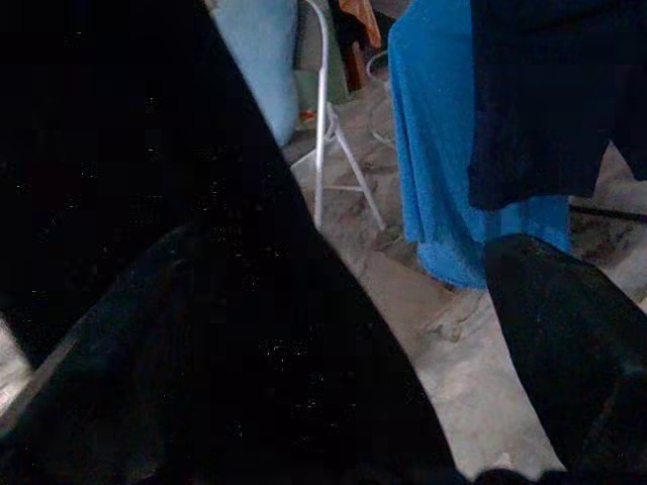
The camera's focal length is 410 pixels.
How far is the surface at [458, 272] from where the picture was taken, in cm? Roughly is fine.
83 cm
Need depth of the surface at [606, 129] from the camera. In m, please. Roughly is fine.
0.60 m
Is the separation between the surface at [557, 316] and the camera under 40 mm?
no
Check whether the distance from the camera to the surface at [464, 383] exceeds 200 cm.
no
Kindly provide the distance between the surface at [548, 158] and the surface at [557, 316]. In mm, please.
653 mm
